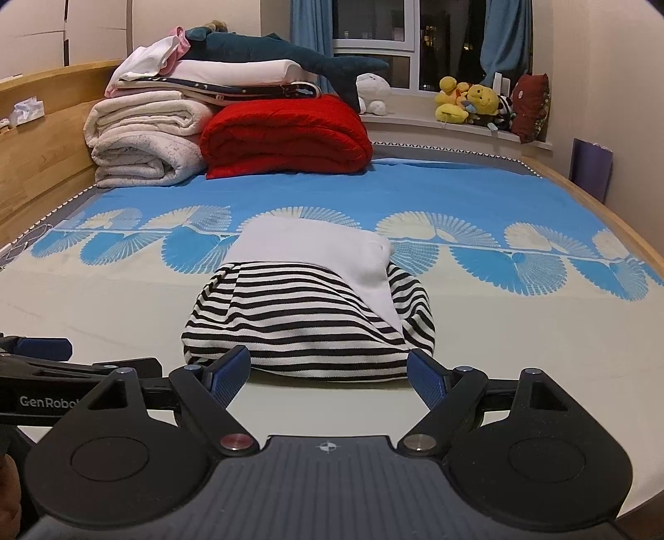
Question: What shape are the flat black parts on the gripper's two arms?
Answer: They are mostly round, like flat discs.

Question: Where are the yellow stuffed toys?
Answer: On the windowsill

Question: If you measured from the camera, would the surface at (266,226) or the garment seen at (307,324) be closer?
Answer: the garment seen at (307,324)

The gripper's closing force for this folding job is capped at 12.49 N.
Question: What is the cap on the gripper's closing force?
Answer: 12.49 N

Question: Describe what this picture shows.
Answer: A black two-fingered robot gripper faces a bed with a striped black and white garment lying on it, folded bedding stacked behind, and plush toys by a window.

